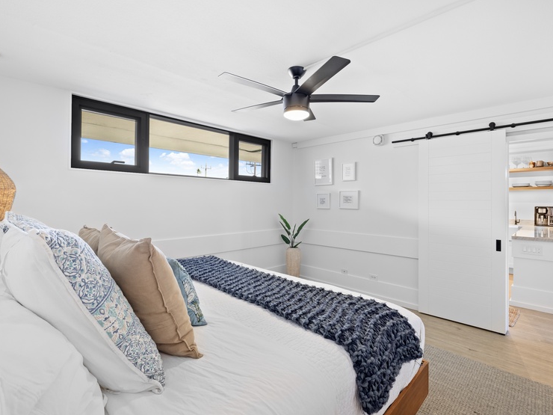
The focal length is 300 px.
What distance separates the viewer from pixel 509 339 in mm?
2999

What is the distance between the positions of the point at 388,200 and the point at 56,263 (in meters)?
3.80

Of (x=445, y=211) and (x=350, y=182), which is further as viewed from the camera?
(x=350, y=182)

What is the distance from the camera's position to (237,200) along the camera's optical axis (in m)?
4.25

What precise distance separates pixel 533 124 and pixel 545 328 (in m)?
2.15

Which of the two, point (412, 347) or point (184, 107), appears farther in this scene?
point (184, 107)

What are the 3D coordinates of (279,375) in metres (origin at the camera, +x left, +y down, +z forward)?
(-0.01, 0.61, 1.08)

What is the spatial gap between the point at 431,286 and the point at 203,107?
3.34m

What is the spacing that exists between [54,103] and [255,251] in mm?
2978

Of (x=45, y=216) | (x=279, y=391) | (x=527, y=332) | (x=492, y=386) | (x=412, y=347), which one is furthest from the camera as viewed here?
(x=527, y=332)

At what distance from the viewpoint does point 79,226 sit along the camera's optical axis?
9.23 feet

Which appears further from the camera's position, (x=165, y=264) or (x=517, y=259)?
(x=517, y=259)

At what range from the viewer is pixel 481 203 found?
3.21m

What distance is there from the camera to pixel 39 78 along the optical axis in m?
2.47

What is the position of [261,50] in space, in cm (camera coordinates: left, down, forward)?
(10, -106, 200)

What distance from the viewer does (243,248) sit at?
434 cm

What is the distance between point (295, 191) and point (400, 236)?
1890mm

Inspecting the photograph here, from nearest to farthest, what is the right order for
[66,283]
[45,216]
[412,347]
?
[66,283] < [412,347] < [45,216]

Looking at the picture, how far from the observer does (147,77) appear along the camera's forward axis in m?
2.46

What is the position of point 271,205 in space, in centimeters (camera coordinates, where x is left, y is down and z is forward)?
(8, -4, 476)

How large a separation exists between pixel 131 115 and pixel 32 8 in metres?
1.62

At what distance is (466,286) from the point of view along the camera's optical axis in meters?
3.33

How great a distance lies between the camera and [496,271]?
10.3 ft
